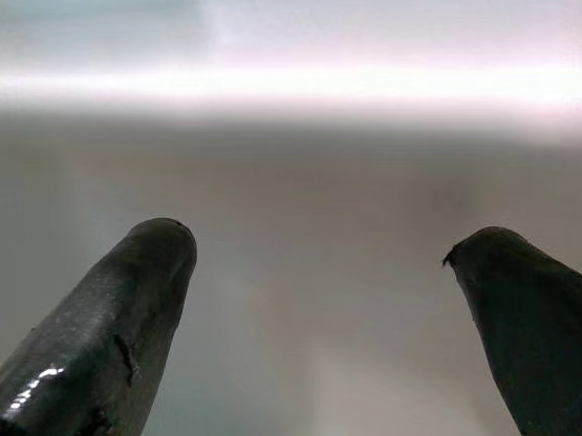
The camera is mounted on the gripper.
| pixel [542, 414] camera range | 6.8 cm |
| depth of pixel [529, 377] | 7.2 cm |
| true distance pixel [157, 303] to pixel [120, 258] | 1.1 cm |
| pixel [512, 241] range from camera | 8.5 cm |
